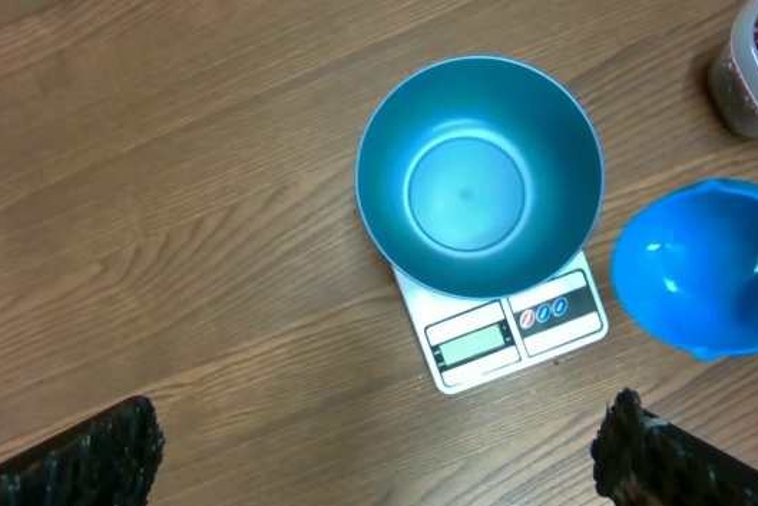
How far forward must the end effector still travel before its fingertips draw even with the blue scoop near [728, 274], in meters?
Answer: To be level with the blue scoop near [728, 274], the gripper must still advance 0.148 m.
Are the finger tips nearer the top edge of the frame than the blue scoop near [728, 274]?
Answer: No.
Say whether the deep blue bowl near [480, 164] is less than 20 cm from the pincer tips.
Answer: No.
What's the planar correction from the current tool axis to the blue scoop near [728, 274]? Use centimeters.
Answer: The in-plane displacement from the gripper axis to the blue scoop near [728, 274] amounts to 18.3 cm to the right and 4.4 cm down.
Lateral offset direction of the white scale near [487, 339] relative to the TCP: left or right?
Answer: Relative to my fingers, the white scale near [487, 339] is on my right.
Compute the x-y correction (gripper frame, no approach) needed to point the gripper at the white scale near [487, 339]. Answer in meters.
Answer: In the tool frame, pointing the fingers straight at the white scale near [487, 339] calls for a shift of 0.083 m to the right and 0.157 m down.
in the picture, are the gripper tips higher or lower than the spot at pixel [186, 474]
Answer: In the picture, the gripper tips appear higher than the spot at pixel [186, 474].
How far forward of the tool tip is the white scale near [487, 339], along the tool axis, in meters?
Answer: The approach-axis offset between the TCP and the white scale near [487, 339] is 0.248 m.
